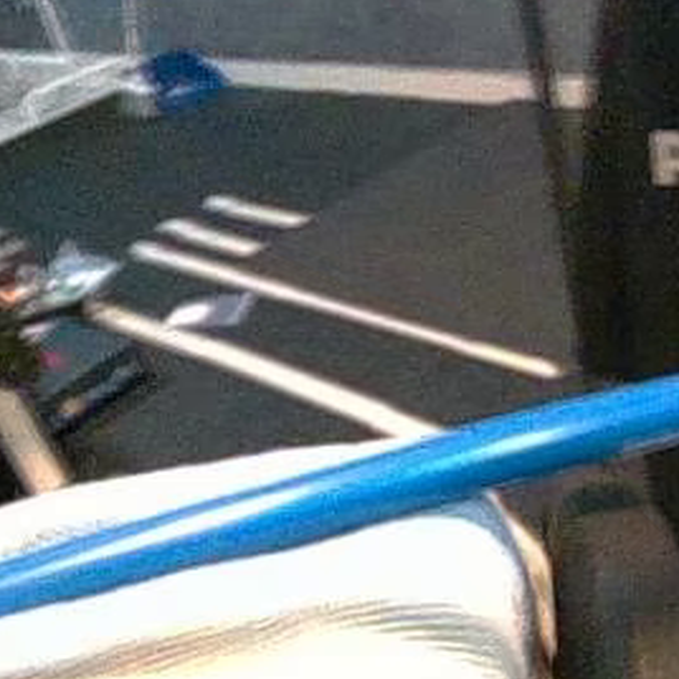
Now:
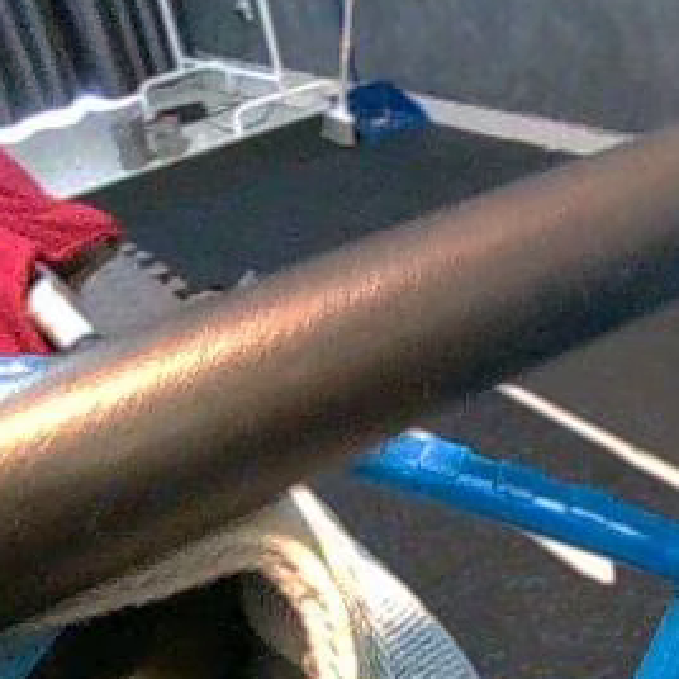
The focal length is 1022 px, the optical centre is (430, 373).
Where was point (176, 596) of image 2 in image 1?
on the gripper
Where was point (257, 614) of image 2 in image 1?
on the gripper
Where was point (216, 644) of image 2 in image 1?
on the gripper
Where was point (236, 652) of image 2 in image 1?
on the gripper
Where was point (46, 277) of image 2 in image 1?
out of view
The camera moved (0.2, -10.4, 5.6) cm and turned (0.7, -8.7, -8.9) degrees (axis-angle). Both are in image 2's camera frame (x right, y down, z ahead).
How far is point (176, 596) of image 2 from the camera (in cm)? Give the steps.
Match in image 1: it moves with the camera, so can't triangulate
Estimated depth: about 7.5 cm
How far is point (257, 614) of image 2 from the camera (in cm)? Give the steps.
Match in image 1: it moves with the camera, so can't triangulate
Estimated depth: about 8.1 cm
